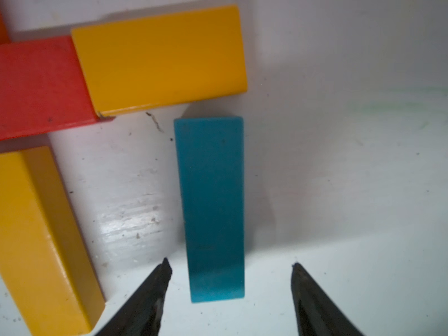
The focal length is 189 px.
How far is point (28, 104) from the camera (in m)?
0.07
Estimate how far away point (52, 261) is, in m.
0.09
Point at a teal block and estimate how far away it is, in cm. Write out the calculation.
Location: (210, 203)
Opposite edges: (183, 211), (244, 207)
Apparent size = √((244 - 183)² + (211 - 207)²) = 61 px
Actual size ≈ 2.8 cm
Depth = focal length · actual size / apparent size = 189 · 2.8 / 61 = 8.7 cm
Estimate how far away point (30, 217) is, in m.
0.08
